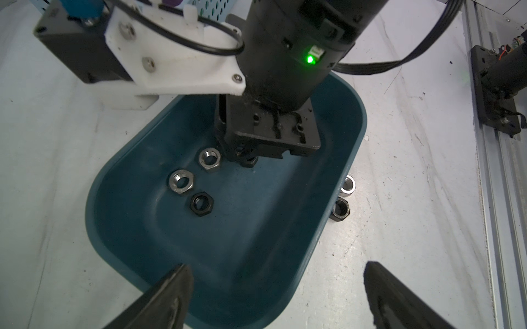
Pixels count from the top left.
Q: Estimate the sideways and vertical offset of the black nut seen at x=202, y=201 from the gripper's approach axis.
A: Left by 0.071 m and down by 0.032 m.
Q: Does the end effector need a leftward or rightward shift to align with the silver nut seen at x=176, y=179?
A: Left.
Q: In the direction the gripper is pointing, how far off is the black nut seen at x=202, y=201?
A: 0.094 m.
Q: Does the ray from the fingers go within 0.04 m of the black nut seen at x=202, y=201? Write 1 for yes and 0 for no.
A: 0
